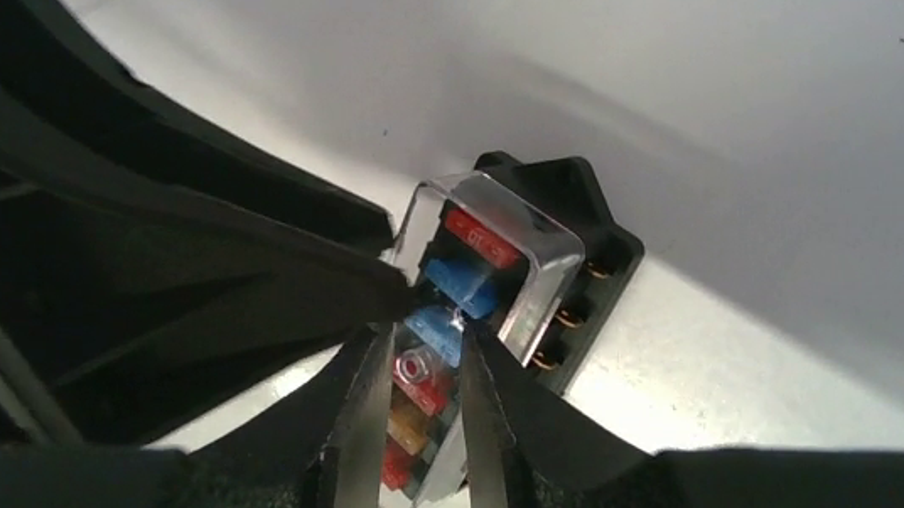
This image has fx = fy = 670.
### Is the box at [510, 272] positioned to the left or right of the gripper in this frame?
Right

